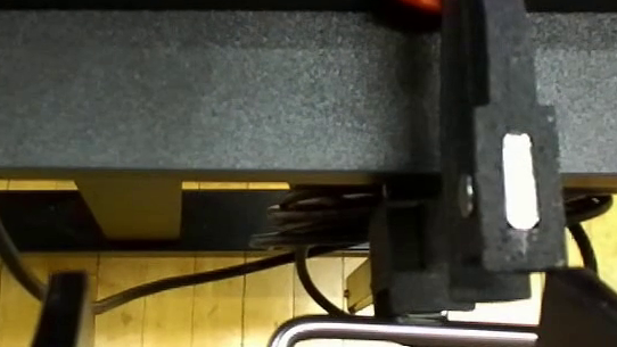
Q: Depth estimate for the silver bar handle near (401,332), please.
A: Looking through the camera, the silver bar handle near (401,332) is about 250 millimeters away.
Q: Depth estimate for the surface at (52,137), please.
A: Looking through the camera, the surface at (52,137) is about 199 millimeters away.
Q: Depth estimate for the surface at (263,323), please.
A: Looking through the camera, the surface at (263,323) is about 978 millimeters away.
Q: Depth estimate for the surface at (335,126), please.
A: Looking through the camera, the surface at (335,126) is about 211 millimeters away.
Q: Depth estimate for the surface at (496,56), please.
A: Looking through the camera, the surface at (496,56) is about 175 millimeters away.
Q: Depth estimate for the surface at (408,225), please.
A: Looking through the camera, the surface at (408,225) is about 240 millimeters away.
